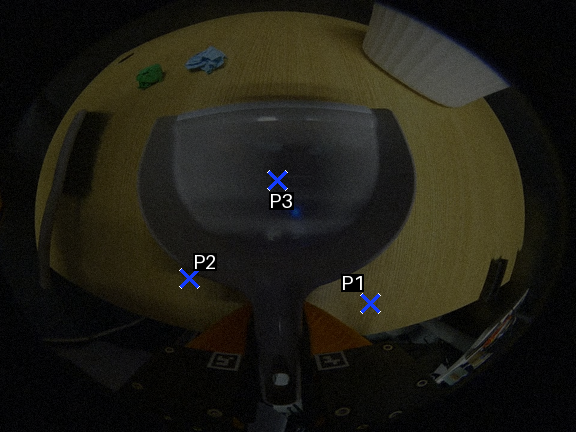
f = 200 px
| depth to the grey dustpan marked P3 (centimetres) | 14.3 |
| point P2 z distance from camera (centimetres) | 13.7 |
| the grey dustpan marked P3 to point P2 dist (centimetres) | 11.2 |
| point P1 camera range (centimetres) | 14.3 |
